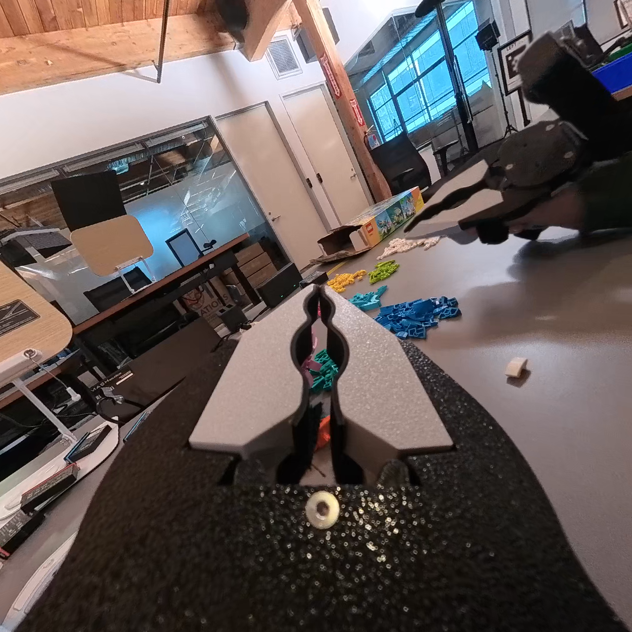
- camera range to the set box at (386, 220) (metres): 0.705
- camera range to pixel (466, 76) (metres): 4.746
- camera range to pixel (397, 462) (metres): 0.060
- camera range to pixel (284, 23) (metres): 4.141
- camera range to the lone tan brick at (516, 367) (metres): 0.184
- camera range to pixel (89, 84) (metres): 3.090
